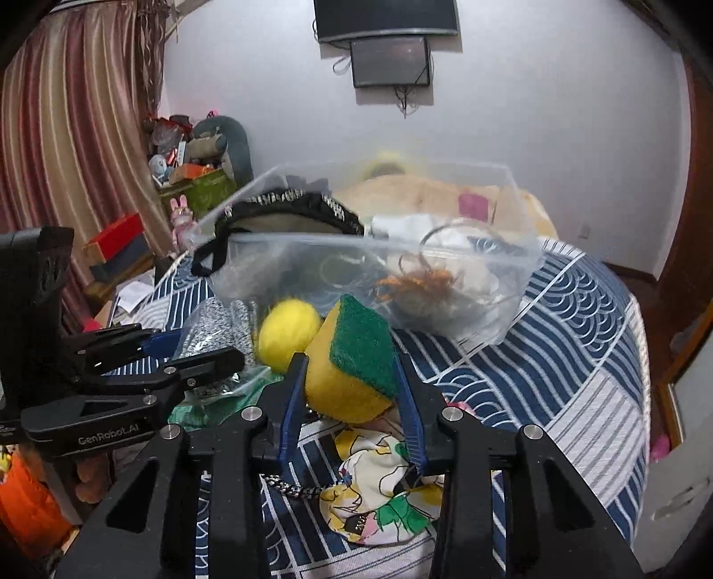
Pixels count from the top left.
[request] What's the range from the camera to the sponge near (352, 356)? Report lengths in cm.
[reply] 10.4
[request] Kindly provide the distance between the spot at (549, 240) and the sponge near (352, 356). Report lengths in cm.
[reply] 24.8
[request] What distance is the spot at (270, 254) from the camera at? Report lengths in cm.
[reply] 17.4
[request] Quick check: how far is the spot at (151, 364) from the spot at (248, 312)? Report lengths in cm.
[reply] 12.8
[request] Which is farther out, the spot at (549, 240) or the spot at (248, 312)?
[reply] spot at (549, 240)
[request] closer to camera: the spot at (151, 364) or the spot at (246, 76)?
[reply] spot at (151, 364)
